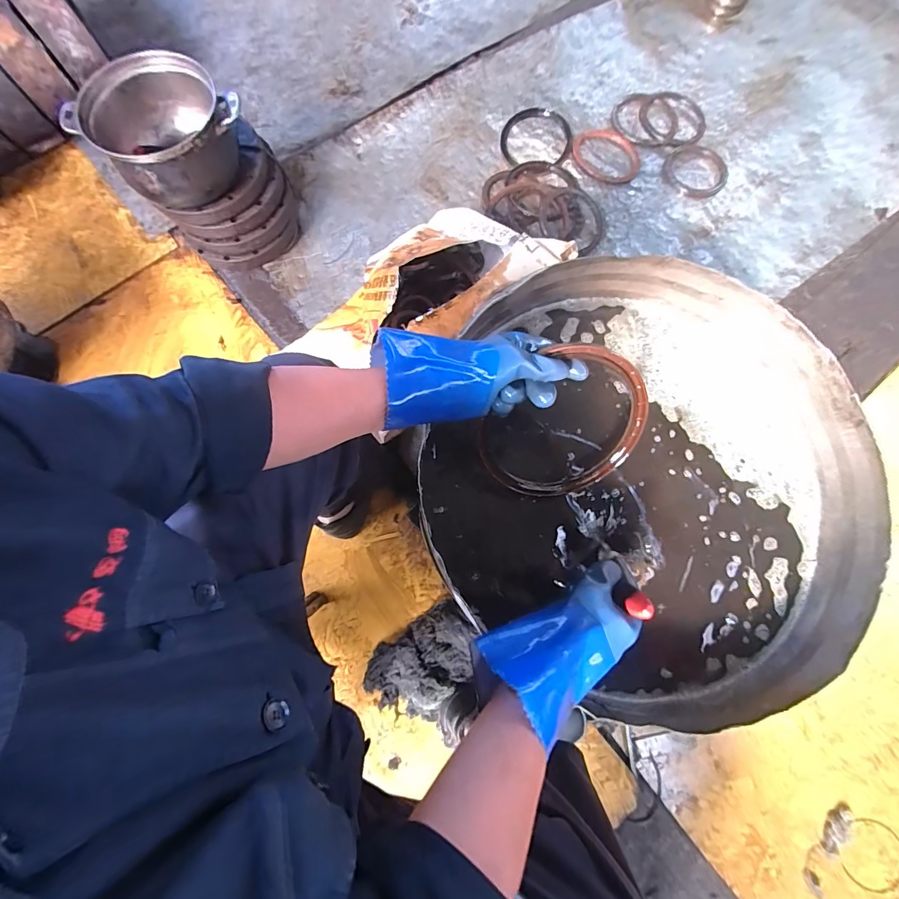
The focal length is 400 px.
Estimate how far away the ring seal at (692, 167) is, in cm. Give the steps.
Edges: (661, 172), (728, 172)
Actual span ≈ 16.4 cm
Span in pixels = 728 - 661 = 67 px
Distance from the camera = focal length · actual span / span in pixels = 400 · 16.4 / 67 = 97.9 cm
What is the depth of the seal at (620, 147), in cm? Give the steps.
Edges: (571, 157), (640, 158)
Actual span ≈ 16.6 cm
Span in pixels = √((640 - 571)² + (158 - 157)²) = 69 px
Distance from the camera = focal length · actual span / span in pixels = 400 · 16.6 / 69 = 96.2 cm
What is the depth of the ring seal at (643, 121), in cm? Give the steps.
Edges: (610, 120), (679, 120)
Actual span ≈ 17.4 cm
Span in pixels = 679 - 610 = 69 px
Distance from the camera = focal length · actual span / span in pixels = 400 · 17.4 / 69 = 100.9 cm
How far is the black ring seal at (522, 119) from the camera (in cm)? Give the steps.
Edges: (499, 136), (573, 136)
Actual span ≈ 18.2 cm
Span in pixels = 573 - 499 = 74 px
Distance from the camera = focal length · actual span / span in pixels = 400 · 18.2 / 74 = 98.4 cm
